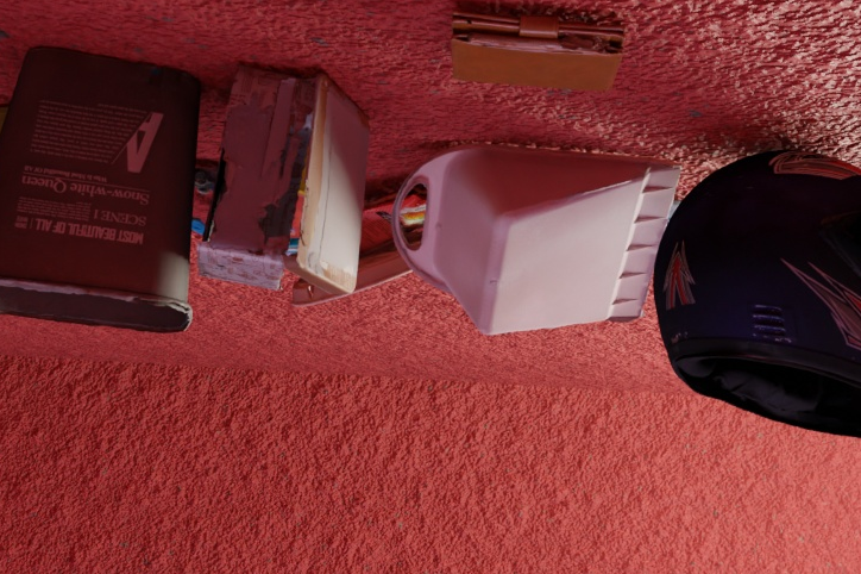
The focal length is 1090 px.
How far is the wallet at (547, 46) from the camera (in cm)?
84.7
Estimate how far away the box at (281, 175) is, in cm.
98.5
